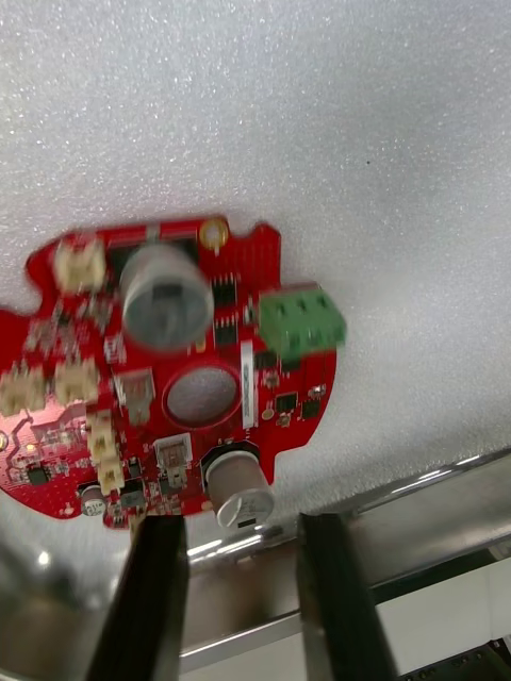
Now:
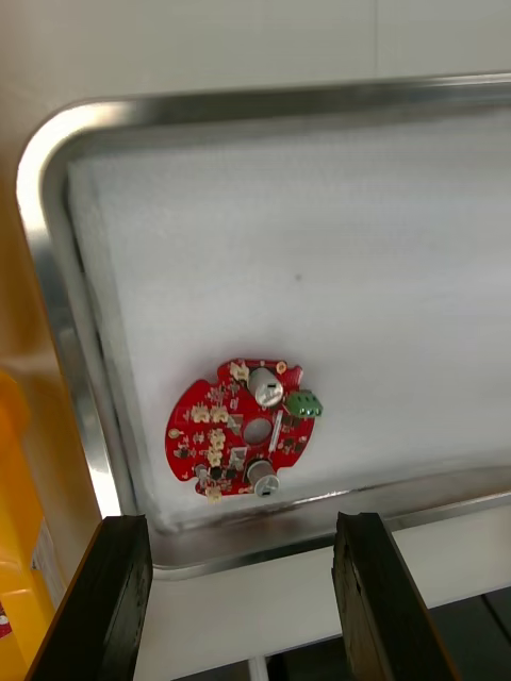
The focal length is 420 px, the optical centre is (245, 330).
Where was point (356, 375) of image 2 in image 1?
[418, 222]
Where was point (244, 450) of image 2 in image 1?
[184, 439]
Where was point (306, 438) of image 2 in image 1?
[324, 389]
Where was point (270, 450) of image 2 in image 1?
[247, 426]
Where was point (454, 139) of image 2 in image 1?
out of view
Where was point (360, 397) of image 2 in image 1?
[435, 276]
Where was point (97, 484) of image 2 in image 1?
out of view
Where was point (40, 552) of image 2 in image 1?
out of view
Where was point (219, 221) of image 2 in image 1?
out of view
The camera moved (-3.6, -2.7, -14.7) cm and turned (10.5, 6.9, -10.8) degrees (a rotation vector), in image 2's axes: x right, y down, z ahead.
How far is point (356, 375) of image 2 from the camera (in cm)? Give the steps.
Same point in image 1: (418, 222)
Lens distortion: small
Corrected for the turn = (418, 222) rotated by (-10.5, -6.9, 10.8) degrees = (367, 331)
Shift in y = 331 − 375 = -44 px
Pixels from centre = 331 − 330 = 1 px
Depth = (focal length × move down − pixels from centre × move ahead) / shift = (420 × (-2.7) − 1 × (-14.7)) / (-44) = (-1134 − (-14.7)) / (-44) = -1119.3 / (-44) = 25.4 cm
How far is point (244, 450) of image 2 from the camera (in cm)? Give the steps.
Same point in image 1: (184, 439)
Lens distortion: small
Corrected for the turn = (184, 439) rotated by (-10.5, -6.9, 10.8) degrees = (96, 510)
Shift in x = 96 − 244 = -148 px
Pixels from centre = 96 − 245 = -149 px
Depth = (focal length × move right − pixels from centre × move ahead) / shift = (420 × (-3.6) − (-149) × (-14.7)) / (-148) = (-1512 − 2190.3) / (-148) = -3702.3 / (-148) = 25.0 cm
